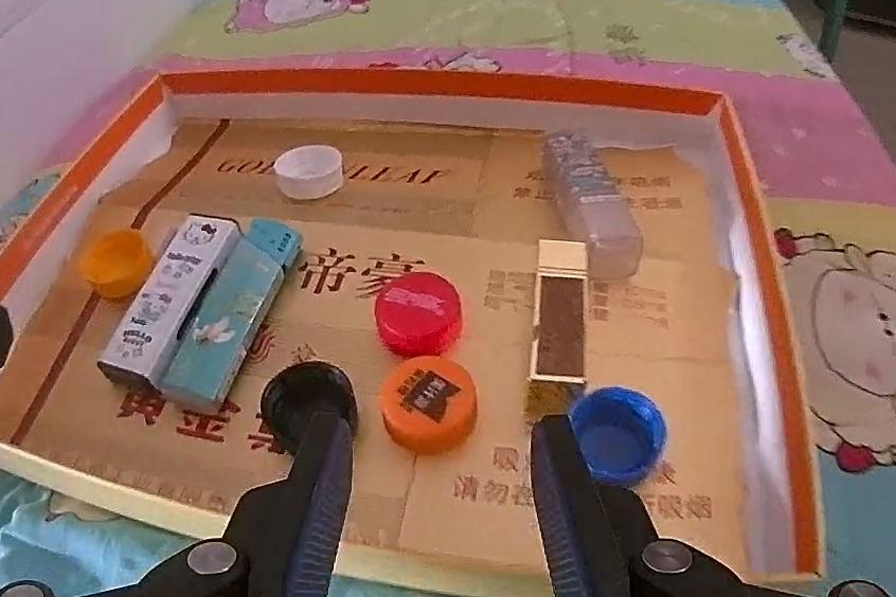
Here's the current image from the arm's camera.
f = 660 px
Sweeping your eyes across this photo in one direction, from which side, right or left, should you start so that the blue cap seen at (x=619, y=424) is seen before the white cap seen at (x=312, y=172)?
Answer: right
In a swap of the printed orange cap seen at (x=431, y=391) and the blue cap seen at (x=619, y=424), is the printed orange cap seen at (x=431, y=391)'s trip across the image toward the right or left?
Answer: right
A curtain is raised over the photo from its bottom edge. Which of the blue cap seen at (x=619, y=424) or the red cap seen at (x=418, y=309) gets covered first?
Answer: the blue cap
